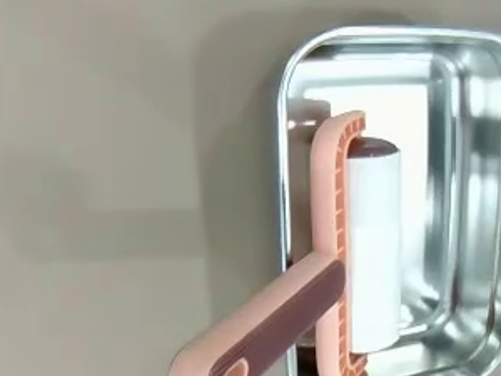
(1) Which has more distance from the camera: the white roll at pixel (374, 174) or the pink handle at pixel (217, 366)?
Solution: The white roll, I'd say.
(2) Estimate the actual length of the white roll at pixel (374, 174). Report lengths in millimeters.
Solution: It's 105 millimeters long.
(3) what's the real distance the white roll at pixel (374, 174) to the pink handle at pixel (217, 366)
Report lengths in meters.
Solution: Roughly 0.129 meters.
